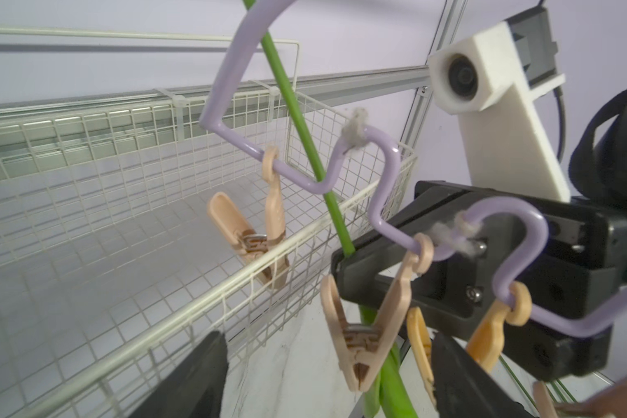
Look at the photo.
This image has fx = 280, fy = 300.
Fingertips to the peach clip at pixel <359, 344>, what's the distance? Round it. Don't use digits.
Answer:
Three centimetres
